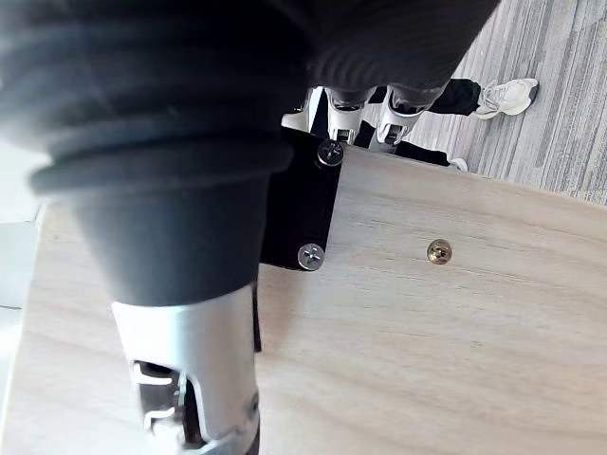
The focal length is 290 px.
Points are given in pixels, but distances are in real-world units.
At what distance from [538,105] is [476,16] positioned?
1.182 m

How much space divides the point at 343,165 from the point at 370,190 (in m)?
0.014

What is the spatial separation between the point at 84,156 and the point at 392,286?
0.103m

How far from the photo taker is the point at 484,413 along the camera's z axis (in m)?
0.110

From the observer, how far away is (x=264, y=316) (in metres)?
0.113

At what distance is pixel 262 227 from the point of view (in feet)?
0.203

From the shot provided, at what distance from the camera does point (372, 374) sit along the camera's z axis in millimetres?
113

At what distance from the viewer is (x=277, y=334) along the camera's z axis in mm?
113

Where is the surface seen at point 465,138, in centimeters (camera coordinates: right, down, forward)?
(74.3, -42.9, 125.0)

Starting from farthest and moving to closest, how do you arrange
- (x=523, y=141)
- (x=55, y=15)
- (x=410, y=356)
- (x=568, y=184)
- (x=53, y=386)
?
(x=523, y=141), (x=568, y=184), (x=410, y=356), (x=53, y=386), (x=55, y=15)

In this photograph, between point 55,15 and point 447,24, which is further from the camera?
point 447,24

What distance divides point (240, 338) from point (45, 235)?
0.271ft

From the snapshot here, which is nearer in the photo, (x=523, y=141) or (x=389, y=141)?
(x=389, y=141)

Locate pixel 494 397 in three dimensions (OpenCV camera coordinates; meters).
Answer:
(0.078, 0.063, 0.111)

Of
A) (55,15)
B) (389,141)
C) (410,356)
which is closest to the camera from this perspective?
(55,15)

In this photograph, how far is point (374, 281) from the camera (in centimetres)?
11.2

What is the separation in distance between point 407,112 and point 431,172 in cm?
2.7

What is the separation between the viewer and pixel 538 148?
2.890ft

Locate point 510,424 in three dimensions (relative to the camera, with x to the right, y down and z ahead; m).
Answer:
(0.084, 0.073, 0.110)

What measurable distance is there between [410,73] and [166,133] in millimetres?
65

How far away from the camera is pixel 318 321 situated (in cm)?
11.2

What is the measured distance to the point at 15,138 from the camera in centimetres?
4.9

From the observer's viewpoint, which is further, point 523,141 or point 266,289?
point 523,141
